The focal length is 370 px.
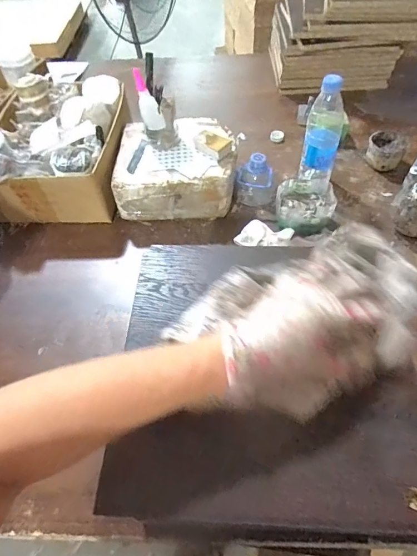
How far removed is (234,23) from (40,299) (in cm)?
212.2

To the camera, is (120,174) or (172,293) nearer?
(172,293)

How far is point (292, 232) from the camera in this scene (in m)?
0.66

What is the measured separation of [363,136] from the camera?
0.85m

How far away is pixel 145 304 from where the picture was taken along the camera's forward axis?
1.325 feet

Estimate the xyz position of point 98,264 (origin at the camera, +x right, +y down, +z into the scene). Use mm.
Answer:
(-202, -24, 680)

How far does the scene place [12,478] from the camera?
0.24 m

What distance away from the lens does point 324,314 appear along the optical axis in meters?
0.32

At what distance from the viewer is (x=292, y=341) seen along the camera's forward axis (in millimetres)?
302

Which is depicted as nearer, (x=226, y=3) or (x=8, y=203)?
(x=8, y=203)

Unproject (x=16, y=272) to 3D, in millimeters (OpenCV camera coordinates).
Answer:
(-360, -10, 692)

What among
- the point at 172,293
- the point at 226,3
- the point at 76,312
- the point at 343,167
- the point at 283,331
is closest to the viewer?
the point at 283,331

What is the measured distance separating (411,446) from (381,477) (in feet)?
0.12

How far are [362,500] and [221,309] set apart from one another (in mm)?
198

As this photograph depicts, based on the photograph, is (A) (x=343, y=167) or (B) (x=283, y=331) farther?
(A) (x=343, y=167)

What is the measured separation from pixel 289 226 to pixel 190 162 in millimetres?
216

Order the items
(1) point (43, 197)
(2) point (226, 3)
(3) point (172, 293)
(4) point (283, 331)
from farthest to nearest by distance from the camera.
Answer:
(2) point (226, 3)
(1) point (43, 197)
(3) point (172, 293)
(4) point (283, 331)

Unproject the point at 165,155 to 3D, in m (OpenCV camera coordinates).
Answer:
(-0.080, -0.231, 0.695)

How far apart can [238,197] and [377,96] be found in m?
0.51

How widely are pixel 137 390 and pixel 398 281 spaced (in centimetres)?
27.4

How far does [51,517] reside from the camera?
0.46m

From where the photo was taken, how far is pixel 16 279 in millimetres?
682

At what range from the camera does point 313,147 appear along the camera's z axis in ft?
2.29
